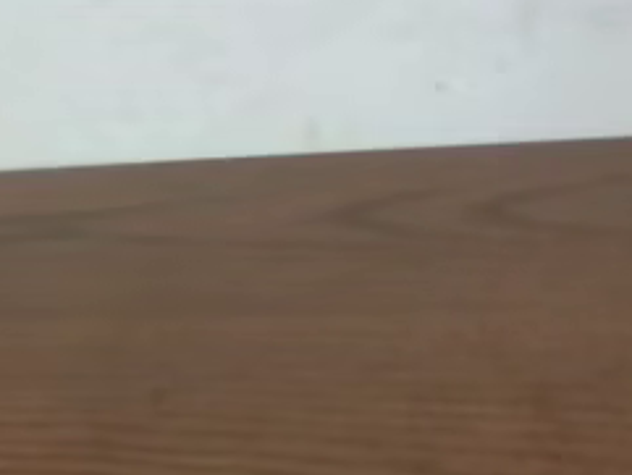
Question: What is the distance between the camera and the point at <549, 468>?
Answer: 34.1 cm

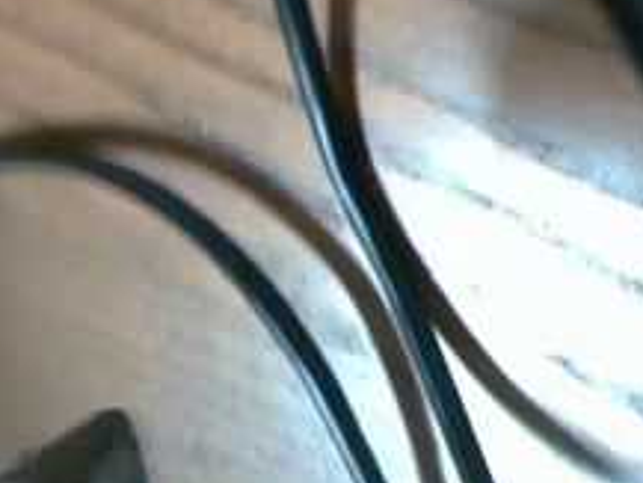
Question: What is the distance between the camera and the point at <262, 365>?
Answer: 17.0 cm

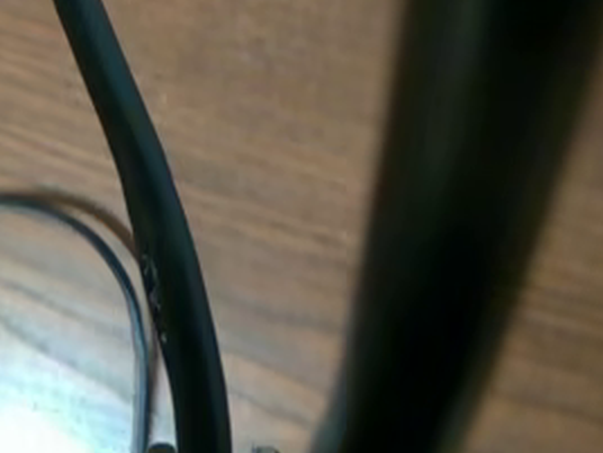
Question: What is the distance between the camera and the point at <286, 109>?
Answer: 27.1 cm

